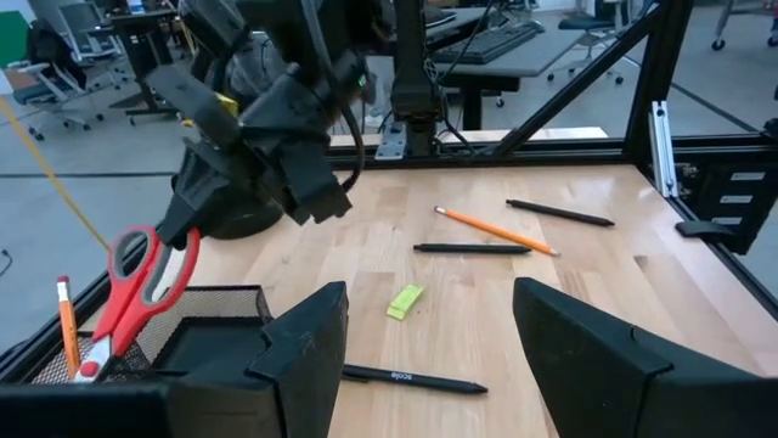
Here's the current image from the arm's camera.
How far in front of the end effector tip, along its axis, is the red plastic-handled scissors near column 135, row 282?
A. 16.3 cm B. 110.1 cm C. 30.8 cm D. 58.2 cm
A
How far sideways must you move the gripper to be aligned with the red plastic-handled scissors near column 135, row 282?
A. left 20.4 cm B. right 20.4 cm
A
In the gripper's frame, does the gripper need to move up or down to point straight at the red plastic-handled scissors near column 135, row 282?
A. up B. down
B
